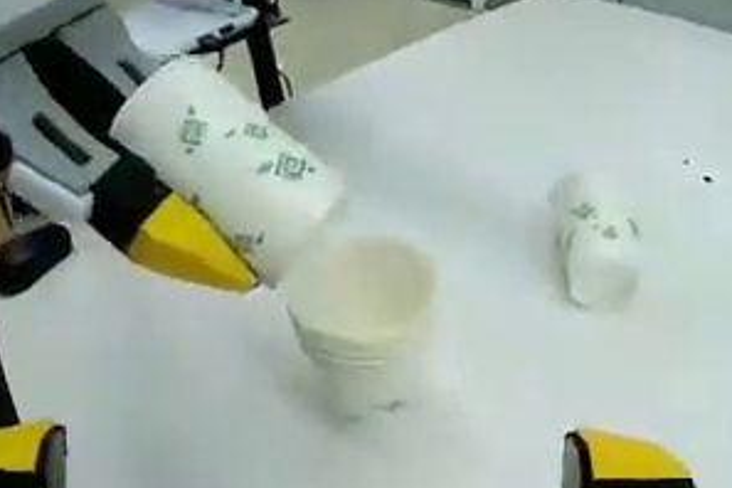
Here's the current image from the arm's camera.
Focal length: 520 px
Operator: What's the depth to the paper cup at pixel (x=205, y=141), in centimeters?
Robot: 18.8 cm
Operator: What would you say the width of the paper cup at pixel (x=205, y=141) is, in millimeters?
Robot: 42 mm
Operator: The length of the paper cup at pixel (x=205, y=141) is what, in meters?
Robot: 0.087 m
